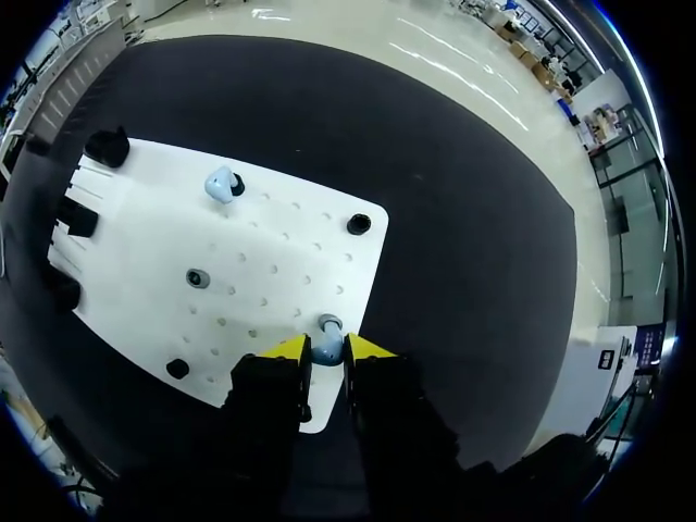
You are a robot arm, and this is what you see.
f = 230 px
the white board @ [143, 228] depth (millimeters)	116
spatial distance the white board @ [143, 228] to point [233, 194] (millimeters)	72
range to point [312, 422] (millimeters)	120
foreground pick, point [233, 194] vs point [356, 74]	point [233, 194]
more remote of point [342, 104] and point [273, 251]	point [342, 104]
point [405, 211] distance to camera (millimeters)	156
